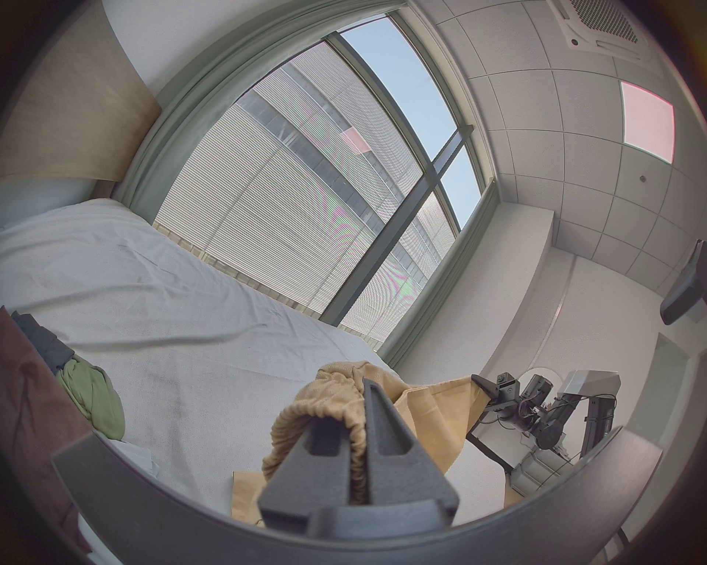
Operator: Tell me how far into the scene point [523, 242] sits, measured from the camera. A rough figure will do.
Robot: 6 feet
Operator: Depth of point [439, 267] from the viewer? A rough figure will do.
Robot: 6 feet
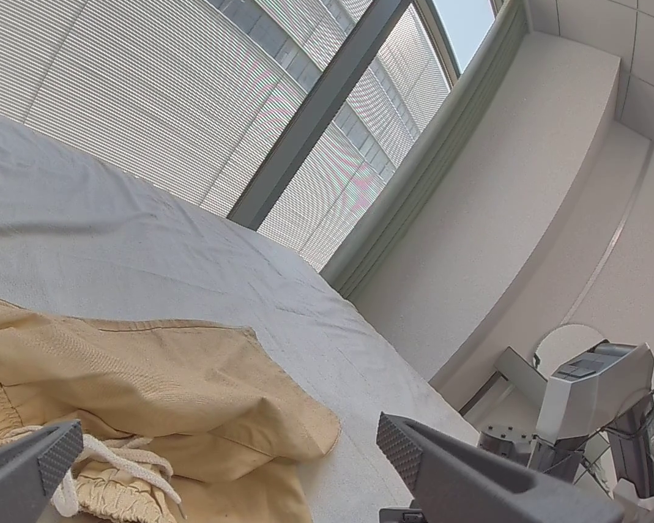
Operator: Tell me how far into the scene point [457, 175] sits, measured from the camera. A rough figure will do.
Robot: 7 feet
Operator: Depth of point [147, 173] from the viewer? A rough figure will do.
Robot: 4 feet
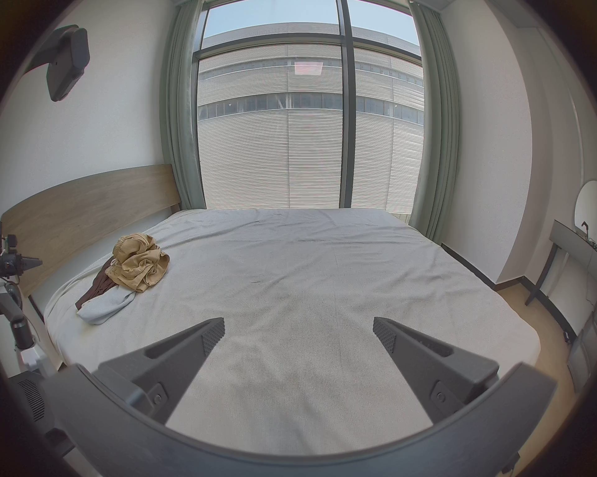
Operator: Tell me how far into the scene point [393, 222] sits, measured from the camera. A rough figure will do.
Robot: 3 feet
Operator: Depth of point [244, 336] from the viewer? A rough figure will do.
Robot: 1 foot
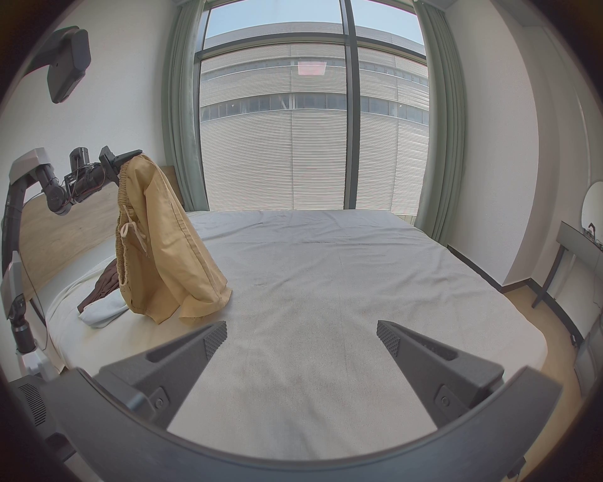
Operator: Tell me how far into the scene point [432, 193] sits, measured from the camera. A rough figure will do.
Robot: 4 feet
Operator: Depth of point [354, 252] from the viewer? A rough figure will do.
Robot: 2 feet
